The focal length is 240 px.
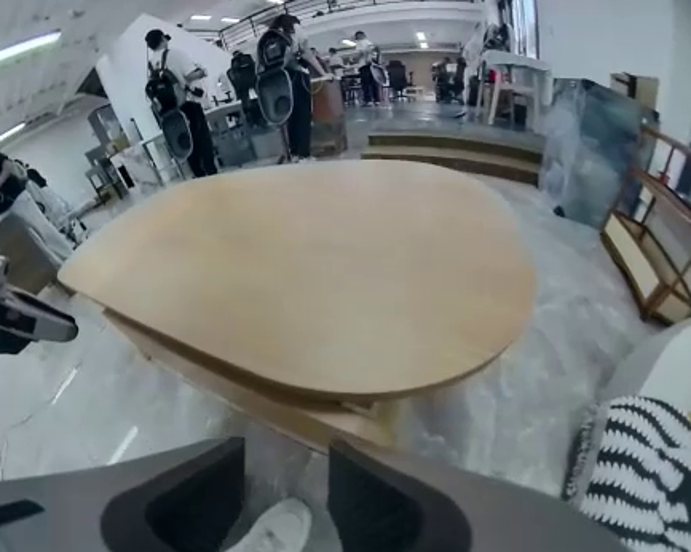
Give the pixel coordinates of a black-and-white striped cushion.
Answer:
(655, 496)

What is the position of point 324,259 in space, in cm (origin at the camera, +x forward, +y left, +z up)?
(24.1, 2.0, 1.7)

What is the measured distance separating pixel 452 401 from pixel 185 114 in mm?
2691

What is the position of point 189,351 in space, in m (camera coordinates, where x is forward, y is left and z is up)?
(0.168, 0.131, -0.061)

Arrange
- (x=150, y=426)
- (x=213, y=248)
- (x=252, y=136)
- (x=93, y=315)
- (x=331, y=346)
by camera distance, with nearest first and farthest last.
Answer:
(x=331, y=346)
(x=213, y=248)
(x=150, y=426)
(x=93, y=315)
(x=252, y=136)

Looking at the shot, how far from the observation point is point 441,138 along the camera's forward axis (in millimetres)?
2002

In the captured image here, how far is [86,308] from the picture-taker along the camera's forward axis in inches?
35.06

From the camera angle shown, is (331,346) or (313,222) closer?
(331,346)

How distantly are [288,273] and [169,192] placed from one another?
65.4cm

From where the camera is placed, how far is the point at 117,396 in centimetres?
50.7

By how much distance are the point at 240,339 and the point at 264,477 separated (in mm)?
462

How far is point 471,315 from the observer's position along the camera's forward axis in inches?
7.03

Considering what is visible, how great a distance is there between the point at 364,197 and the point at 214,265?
228 millimetres

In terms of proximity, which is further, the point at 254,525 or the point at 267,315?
the point at 254,525

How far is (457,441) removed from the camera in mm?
464

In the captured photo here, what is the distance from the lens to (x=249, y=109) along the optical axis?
3.037 meters

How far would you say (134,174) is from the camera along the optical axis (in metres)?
2.914

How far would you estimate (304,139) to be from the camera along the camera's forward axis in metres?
2.038
